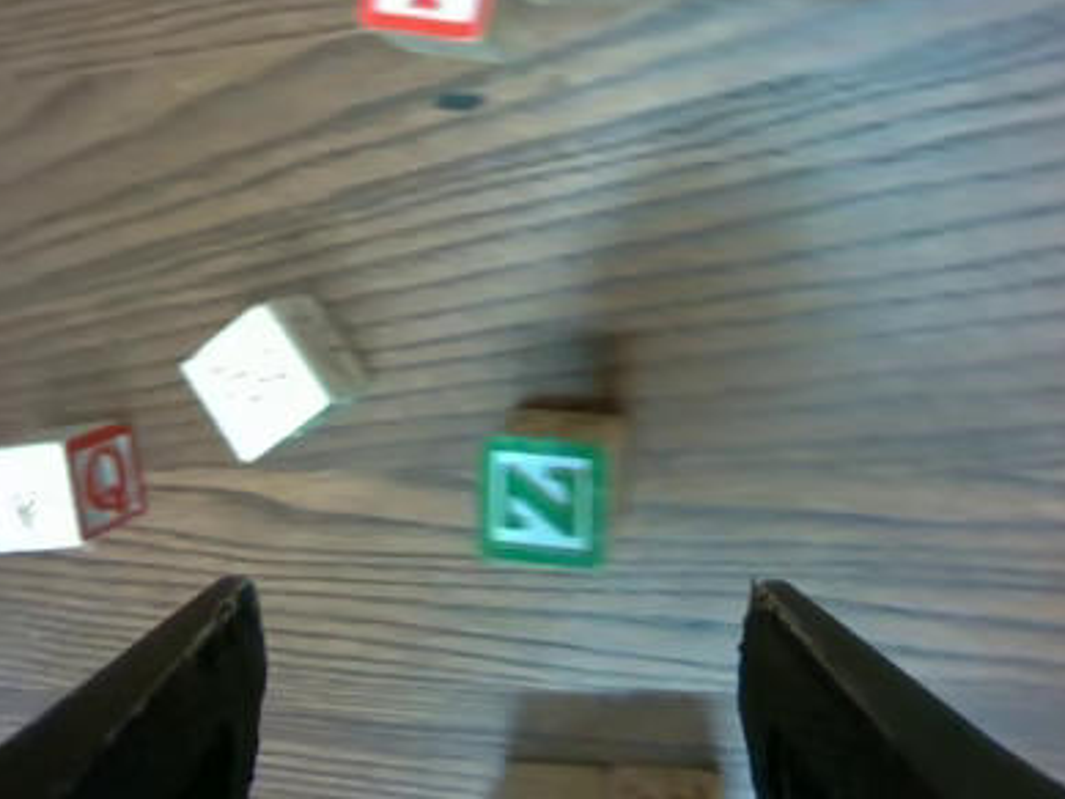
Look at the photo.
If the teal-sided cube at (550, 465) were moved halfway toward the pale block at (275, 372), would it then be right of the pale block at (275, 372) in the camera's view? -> yes
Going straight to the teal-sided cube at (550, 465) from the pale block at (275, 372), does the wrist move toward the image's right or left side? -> right
